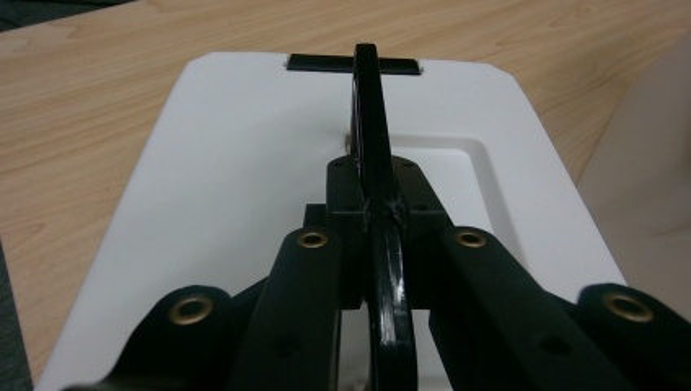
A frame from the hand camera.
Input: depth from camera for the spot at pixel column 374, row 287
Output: About 7.9 cm
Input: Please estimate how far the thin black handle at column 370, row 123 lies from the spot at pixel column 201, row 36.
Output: About 26.5 cm
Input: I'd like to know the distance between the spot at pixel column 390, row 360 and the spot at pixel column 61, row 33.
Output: About 36.8 cm
